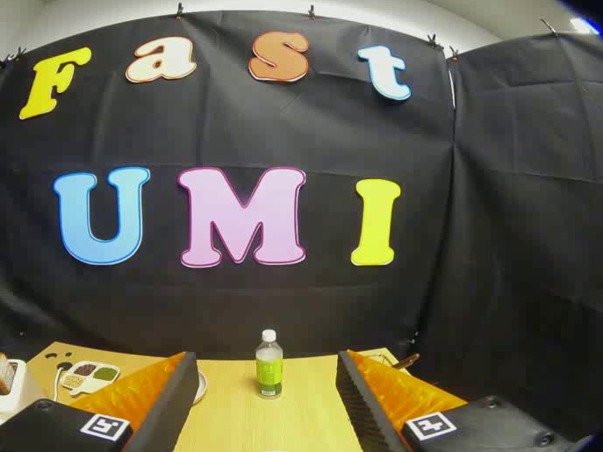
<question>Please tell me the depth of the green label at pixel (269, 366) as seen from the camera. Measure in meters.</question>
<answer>0.556 meters</answer>
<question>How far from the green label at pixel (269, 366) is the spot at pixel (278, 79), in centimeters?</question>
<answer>94.5 centimeters</answer>
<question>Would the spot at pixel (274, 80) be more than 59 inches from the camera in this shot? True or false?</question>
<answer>False</answer>
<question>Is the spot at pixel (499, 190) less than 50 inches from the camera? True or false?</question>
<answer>True</answer>
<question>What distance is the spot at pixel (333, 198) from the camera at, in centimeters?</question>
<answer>87.0 centimeters</answer>
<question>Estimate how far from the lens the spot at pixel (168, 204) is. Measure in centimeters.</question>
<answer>76.5 centimeters</answer>
